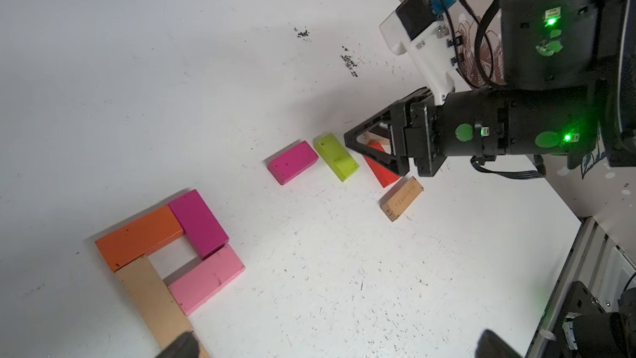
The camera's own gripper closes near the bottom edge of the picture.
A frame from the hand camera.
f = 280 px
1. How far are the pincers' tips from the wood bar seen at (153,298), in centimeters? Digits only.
21
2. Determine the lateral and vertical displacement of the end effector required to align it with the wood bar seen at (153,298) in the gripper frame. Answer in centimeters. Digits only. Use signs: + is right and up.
[-15, -10]
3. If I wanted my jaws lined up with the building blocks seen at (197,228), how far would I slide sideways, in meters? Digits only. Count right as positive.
-0.13
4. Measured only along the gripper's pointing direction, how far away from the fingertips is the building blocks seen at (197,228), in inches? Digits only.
6
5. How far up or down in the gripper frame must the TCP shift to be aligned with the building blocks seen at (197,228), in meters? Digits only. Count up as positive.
-0.07
